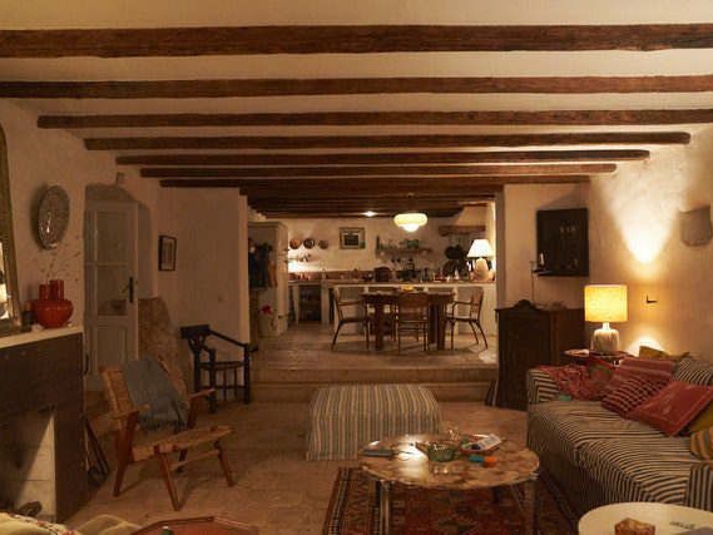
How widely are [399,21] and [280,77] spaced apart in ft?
3.36

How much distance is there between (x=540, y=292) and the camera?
25.0 ft

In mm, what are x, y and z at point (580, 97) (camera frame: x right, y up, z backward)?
(1559, 1185, -4202)

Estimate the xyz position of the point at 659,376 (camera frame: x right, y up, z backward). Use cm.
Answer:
(220, -79, -438)

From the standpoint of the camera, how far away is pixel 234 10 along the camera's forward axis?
2.73 metres

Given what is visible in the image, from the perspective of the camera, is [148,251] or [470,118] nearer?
[470,118]

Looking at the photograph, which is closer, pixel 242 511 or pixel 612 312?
pixel 242 511

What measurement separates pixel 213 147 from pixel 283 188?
2.19 m

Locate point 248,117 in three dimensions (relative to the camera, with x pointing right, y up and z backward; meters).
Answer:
(-0.79, 1.10, -4.42)

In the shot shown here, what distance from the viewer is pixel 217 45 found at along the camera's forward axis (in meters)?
2.89

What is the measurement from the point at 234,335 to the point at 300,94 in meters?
4.48

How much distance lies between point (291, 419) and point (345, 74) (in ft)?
13.0

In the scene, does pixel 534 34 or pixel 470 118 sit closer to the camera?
pixel 534 34

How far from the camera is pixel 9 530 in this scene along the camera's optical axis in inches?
60.9

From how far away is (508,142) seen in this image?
518cm

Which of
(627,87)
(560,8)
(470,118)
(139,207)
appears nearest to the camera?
(560,8)

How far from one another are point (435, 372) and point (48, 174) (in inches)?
187

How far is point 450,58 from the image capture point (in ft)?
11.1

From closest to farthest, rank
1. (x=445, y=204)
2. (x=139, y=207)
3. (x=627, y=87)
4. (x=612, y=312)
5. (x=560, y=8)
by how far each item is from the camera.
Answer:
(x=560, y=8), (x=627, y=87), (x=612, y=312), (x=139, y=207), (x=445, y=204)

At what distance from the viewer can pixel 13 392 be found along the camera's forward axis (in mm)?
3336

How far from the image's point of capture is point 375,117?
14.4ft

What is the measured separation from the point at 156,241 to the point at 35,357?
3420 mm

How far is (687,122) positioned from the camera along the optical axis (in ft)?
14.2
